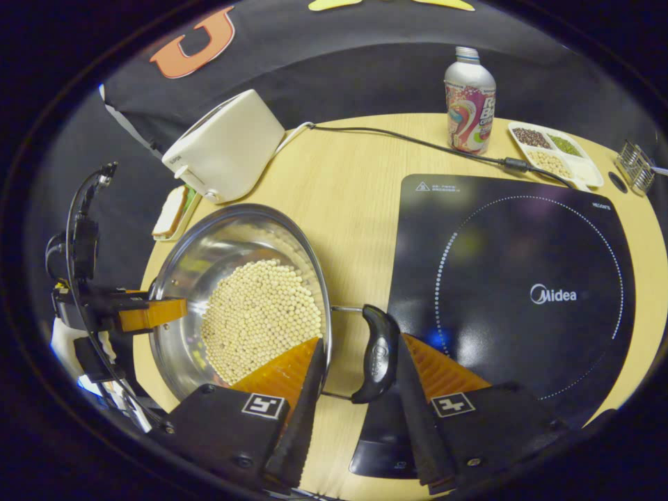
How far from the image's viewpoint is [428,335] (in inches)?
5.78

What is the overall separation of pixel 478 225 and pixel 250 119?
1.350 ft

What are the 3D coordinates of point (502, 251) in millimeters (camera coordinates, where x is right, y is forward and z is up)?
(139, 150, 0)

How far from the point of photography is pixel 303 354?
4.67 inches

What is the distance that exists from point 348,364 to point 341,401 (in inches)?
1.89

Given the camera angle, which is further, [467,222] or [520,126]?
[520,126]

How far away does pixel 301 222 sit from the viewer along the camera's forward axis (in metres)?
0.31

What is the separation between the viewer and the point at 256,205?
0.20 m

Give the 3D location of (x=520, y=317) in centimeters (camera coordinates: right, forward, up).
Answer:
(14.0, 12.0, -5.8)

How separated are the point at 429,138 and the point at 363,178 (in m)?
0.15

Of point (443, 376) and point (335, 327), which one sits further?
point (335, 327)

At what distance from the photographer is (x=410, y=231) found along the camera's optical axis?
0.19 m

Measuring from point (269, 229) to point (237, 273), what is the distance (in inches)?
3.43

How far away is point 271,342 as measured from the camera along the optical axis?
204mm

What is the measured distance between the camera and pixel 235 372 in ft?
0.65

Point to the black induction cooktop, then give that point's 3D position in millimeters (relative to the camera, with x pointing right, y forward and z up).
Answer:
(522,279), at (149, 132, -26)

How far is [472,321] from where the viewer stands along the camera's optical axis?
0.14 metres

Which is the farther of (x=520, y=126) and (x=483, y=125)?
(x=520, y=126)
